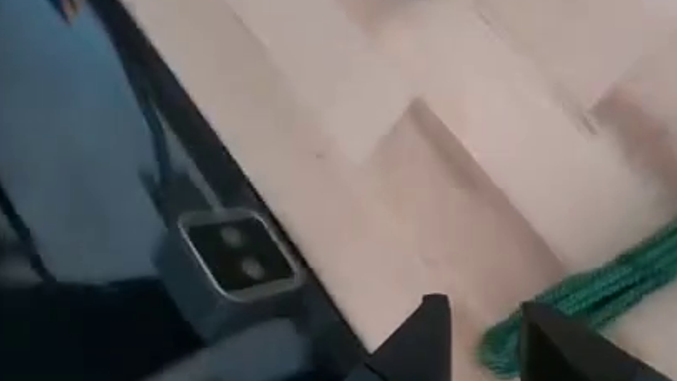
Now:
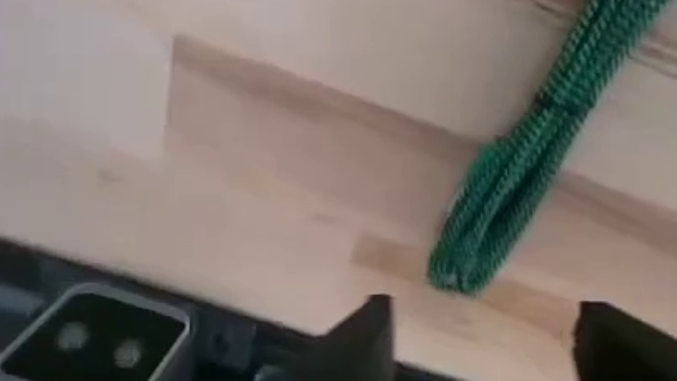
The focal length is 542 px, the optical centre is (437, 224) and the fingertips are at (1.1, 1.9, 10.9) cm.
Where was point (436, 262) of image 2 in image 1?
[489, 340]
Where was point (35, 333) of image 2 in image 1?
[217, 224]
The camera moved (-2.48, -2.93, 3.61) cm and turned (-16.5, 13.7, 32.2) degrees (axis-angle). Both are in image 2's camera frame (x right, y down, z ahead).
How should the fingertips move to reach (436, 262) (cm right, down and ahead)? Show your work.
Same point in image 1: (489, 340)
Lens distortion: small
Without the rotation = (489, 340) rotated by (16.5, -13.7, -32.2) degrees = (375, 180)
Disparity in y = 180 - 262 = -82 px
Pixels from centre = 180 - 224 = -44 px
Depth = (focal length × move down - pixels from centre × move ahead) / disparity = (542 × (-2.93) - (-44) × 3.61) / (-82) = (-1588.06 - (-158.84)) / (-82) = -1429.22 / (-82) = 17.4 cm
Right of the camera = (x - centre x) × depth / focal length = (436 - 437) × 17.4 / 542 = 0.0 cm
Down from the camera = (y - centre y) × depth / focal length = (262 - 224) × 17.4 / 542 = 1.2 cm
Offset = (right, down, depth) - fingertips = (0.0, 1.2, 17.4) - (1.1, 1.9, 10.9) = (-1.1, -0.7, 6.5) cm
If I closed now, would that point be between the fingertips? no
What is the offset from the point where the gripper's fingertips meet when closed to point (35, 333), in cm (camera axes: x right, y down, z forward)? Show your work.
Same point in image 1: (217, 224)
Lens distortion: small
Without the rotation = (217, 224) rotated by (16.5, -13.7, -32.2) degrees = (45, 238)
Disparity in y = 238 - 333 = -95 px
Pixels from centre = 238 - 224 = 14 px
Depth = (focal length × move down - pixels from centre × move ahead) / disparity = (542 × (-2.93) - 14 × 3.61) / (-95) = (-1588.06 - 50.54) / (-95) = -1638.6 / (-95) = 17.2 cm
Right of the camera ≈ -12.9 cm
Down from the camera ≈ 3.5 cm
Offset = (right, down, depth) - fingertips = (-12.9, 3.5, 17.2) - (1.1, 1.9, 10.9) = (-14.0, 1.6, 6.3) cm
If I closed now, would that point be between the fingertips? no
